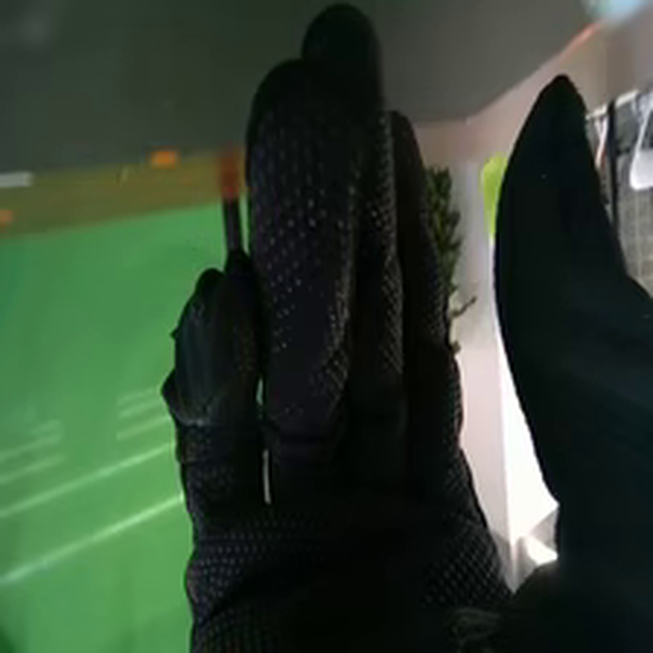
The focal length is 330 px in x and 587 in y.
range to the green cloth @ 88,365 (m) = 1.041
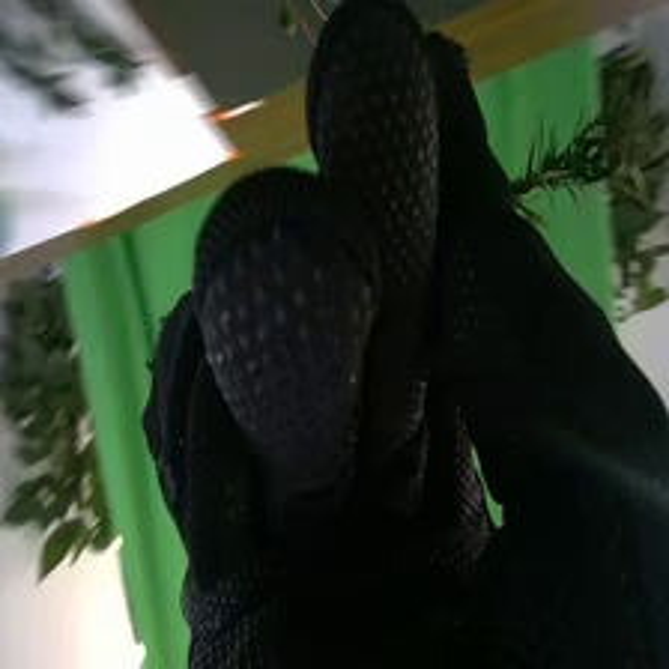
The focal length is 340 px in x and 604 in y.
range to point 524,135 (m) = 1.126
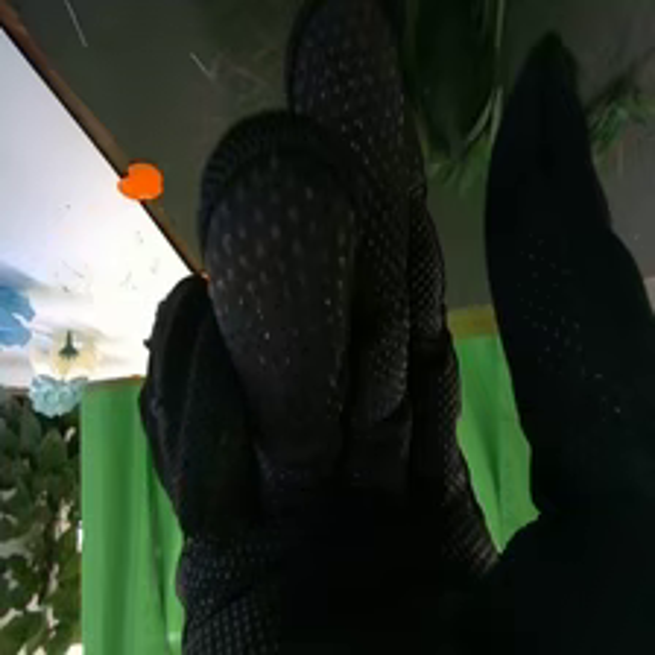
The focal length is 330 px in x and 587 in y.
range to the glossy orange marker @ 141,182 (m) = 0.144
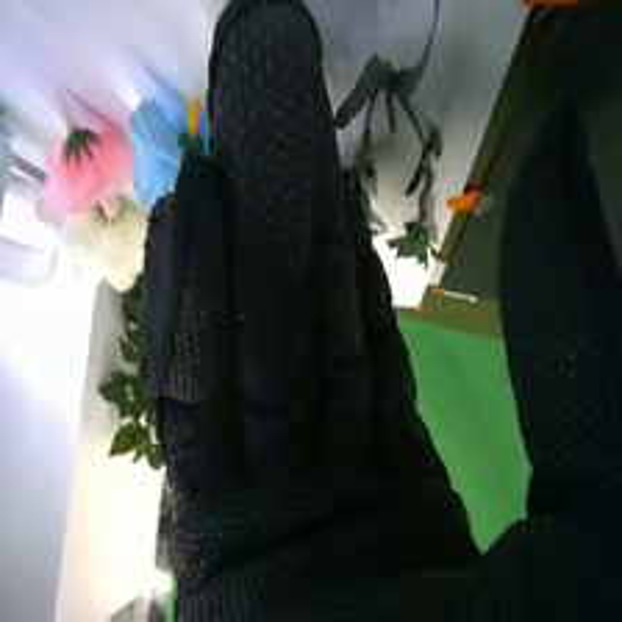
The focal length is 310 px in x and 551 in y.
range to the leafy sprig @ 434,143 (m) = 0.115
